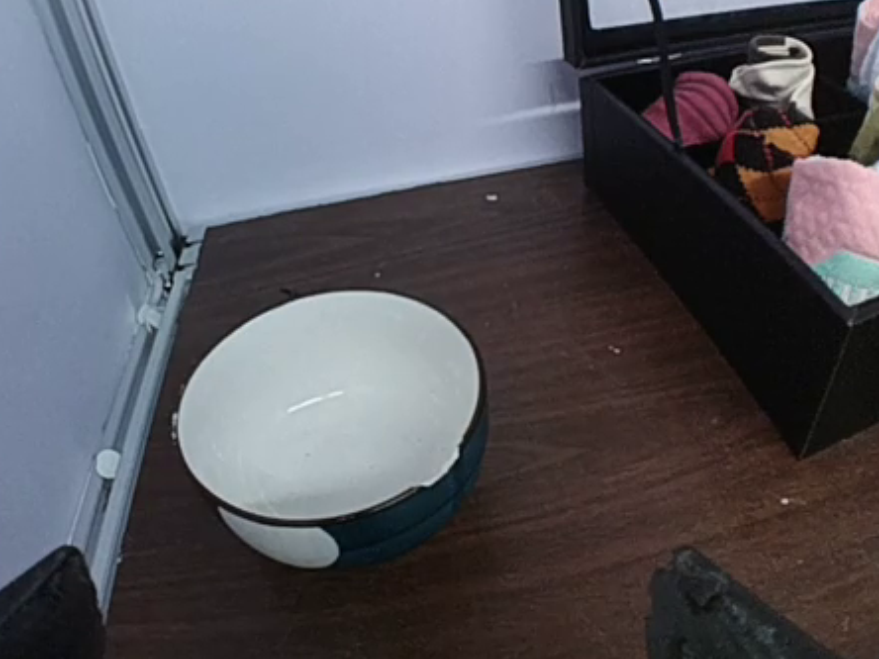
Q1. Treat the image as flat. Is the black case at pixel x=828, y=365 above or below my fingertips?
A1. above

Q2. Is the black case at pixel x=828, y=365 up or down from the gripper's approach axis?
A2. down

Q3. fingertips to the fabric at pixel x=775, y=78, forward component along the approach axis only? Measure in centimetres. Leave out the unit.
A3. 27.9

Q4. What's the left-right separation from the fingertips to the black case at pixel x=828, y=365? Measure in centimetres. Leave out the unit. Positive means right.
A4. +16.3

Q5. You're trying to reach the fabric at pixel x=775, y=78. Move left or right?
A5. right

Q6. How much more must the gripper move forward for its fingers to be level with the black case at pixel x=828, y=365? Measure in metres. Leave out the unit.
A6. 0.103

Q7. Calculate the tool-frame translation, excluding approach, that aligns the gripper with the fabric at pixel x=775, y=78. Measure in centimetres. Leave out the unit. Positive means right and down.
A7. +23.1, -4.3

